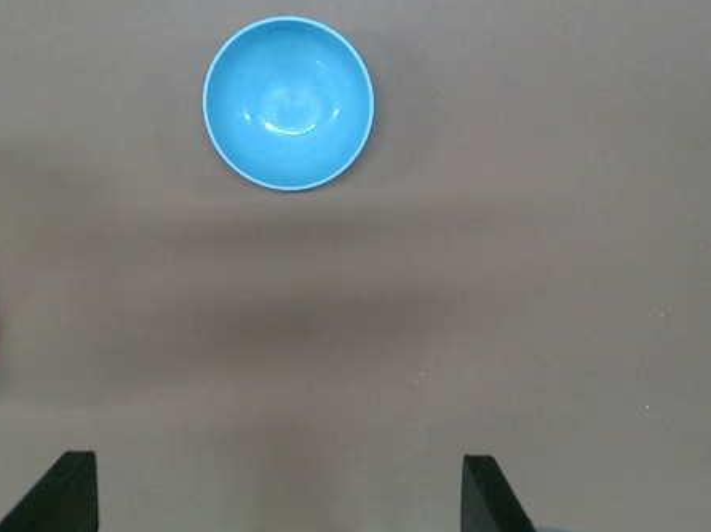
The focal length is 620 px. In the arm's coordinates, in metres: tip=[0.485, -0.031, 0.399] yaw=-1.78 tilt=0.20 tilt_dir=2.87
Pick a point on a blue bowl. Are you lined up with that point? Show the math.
Blue bowl: pixel (289, 103)
Where the gripper would land: (313, 183)
Offset right in the picture ≈ -0.020 m
Offset up in the picture ≈ 0.063 m
Picture right, in the arm's axes = (cos(yaw), sin(yaw)) = (cos(-1.78), sin(-1.78)) = (-0.208, -0.978)
Picture up, in the arm's axes = (-sin(yaw), cos(yaw)) = (0.978, -0.208)
Move = offset right × picture right + offset up × picture up = -0.020 × (-0.208, -0.978) + 0.063 × (0.978, -0.208) = (0.066, 0.006) m
New position = tip + move = (0.485, -0.031) + (0.066, 0.006) = (0.551, -0.025) m
Length of the move = √(0.066² + 0.006²) = 0.066 m
Lined up (within 0.02 m)? 0.066 ≥ 0.02, so no
